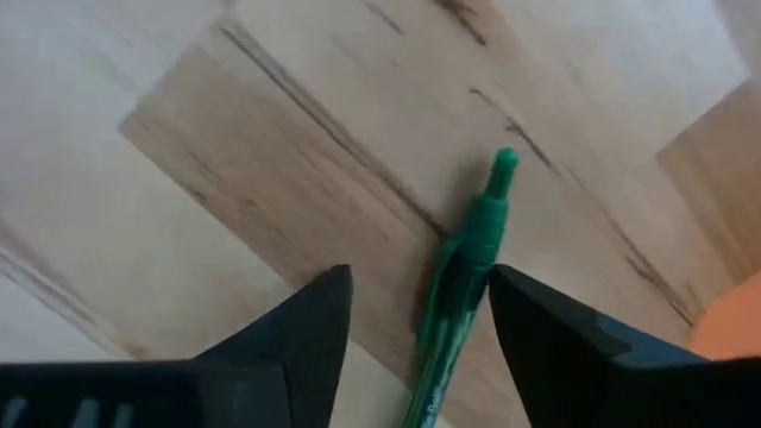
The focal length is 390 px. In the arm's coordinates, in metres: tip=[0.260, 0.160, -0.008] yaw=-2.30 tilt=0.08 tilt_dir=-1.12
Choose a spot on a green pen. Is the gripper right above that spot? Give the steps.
Green pen: pixel (466, 259)
Going straight down, the gripper lands at: (424, 278)
Offset right in the image ≈ 0.010 m
Offset up in the image ≈ 0.008 m
Image right, in the arm's axes = (cos(yaw), sin(yaw)) = (cos(-2.30), sin(-2.30)) = (-0.666, -0.746)
Image up, in the arm's axes = (-sin(yaw), cos(yaw)) = (0.746, -0.666)
Move = offset right · image right + offset up · image up = 0.010 · (-0.666, -0.746) + 0.008 · (0.746, -0.666) = (-0.001, -0.013) m
New position = tip + move = (0.260, 0.160) + (-0.001, -0.013) = (0.259, 0.147) m
Length of the move = √((-0.001)² + (-0.013)²) = 0.013 m
Lined up (within 0.02 m)? 0.013 < 0.02, so yes
